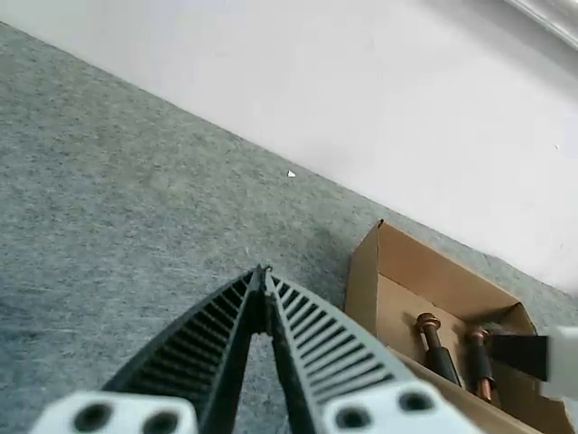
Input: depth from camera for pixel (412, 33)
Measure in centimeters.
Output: 39.8
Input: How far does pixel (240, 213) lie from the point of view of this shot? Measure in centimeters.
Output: 35.6
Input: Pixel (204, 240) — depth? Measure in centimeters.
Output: 30.8
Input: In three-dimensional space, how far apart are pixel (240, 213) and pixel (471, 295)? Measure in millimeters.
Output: 223
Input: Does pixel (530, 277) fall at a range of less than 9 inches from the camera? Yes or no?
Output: No
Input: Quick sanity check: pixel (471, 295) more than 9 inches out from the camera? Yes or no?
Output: Yes
